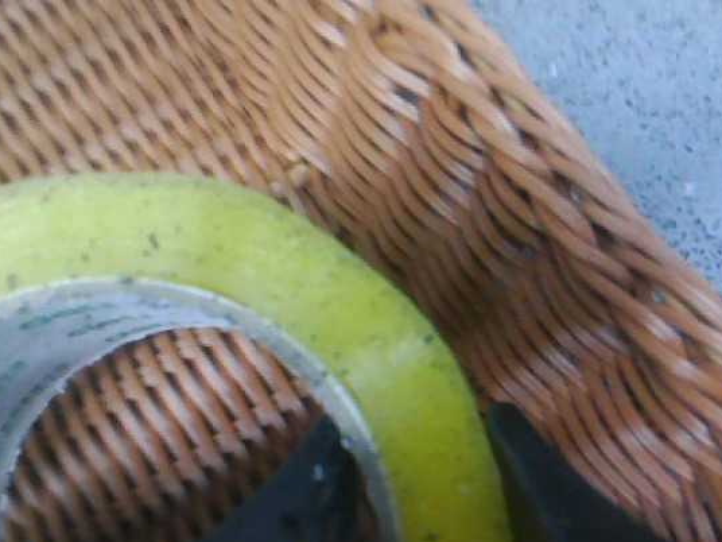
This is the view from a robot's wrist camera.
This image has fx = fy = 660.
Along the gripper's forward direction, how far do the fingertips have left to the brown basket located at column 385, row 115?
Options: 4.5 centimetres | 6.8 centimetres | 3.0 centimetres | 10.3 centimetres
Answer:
4.5 centimetres
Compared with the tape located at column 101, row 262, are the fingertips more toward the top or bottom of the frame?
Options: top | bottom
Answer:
bottom
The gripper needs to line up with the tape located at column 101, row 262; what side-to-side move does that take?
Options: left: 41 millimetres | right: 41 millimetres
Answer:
left: 41 millimetres
